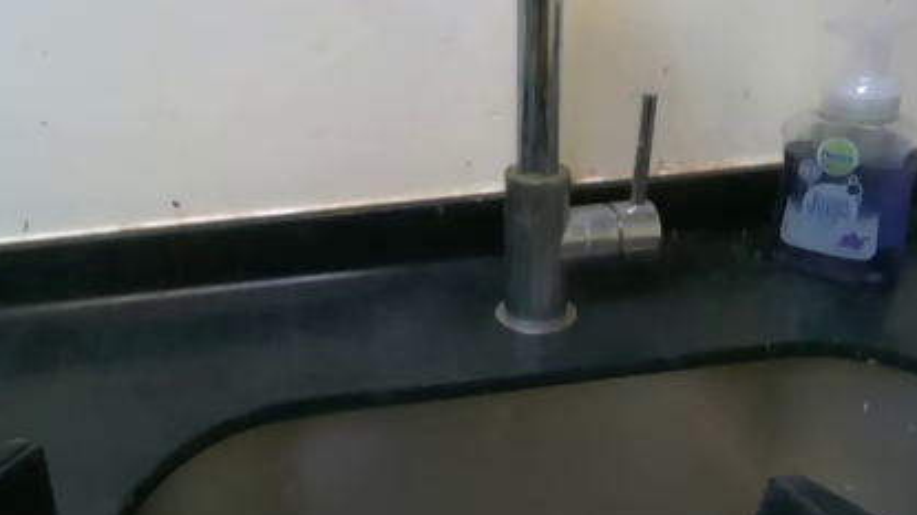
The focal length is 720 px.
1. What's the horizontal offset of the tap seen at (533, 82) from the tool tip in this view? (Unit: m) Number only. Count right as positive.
0.056
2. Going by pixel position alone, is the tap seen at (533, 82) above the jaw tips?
yes
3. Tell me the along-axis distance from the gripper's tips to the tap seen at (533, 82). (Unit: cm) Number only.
36.6
